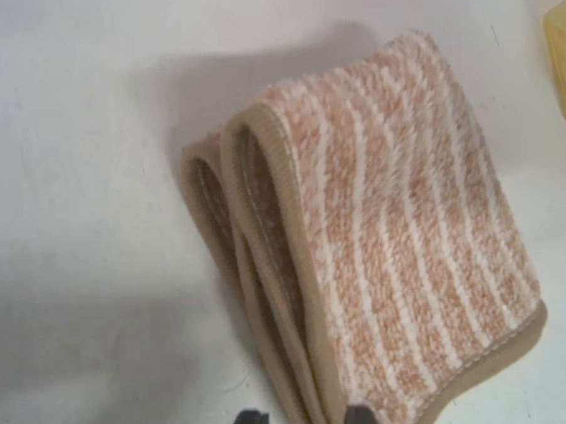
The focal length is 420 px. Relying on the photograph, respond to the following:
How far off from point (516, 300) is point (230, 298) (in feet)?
0.406

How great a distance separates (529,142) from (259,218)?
0.837 ft

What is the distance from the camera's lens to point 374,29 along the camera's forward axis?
8.44 inches

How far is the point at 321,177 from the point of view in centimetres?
12.7

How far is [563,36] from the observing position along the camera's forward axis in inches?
12.91

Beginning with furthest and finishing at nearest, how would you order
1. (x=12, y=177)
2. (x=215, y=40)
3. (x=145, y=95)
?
(x=215, y=40) → (x=145, y=95) → (x=12, y=177)

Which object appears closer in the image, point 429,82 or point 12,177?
point 12,177

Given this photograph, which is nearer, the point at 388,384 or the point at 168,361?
the point at 168,361

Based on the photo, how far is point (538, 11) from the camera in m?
0.382

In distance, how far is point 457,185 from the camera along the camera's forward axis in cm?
17.5

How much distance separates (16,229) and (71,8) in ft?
0.211

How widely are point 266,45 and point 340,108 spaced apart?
5.6 centimetres

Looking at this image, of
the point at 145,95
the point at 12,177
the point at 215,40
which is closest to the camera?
the point at 12,177

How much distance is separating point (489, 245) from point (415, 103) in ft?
0.223

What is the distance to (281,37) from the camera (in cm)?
17.3

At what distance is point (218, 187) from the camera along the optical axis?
0.443ft

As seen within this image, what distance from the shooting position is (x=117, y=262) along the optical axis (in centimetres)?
11.7

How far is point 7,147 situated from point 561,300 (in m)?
0.306

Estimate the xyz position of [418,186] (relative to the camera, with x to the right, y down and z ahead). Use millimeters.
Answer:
(50, -10, 161)

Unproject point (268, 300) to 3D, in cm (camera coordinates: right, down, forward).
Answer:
(-0.4, 2.4, 13.2)

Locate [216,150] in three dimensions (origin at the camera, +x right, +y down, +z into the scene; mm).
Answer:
(-20, -18, 125)

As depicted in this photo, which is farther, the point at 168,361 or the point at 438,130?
the point at 438,130

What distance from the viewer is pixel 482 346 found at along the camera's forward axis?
174 millimetres
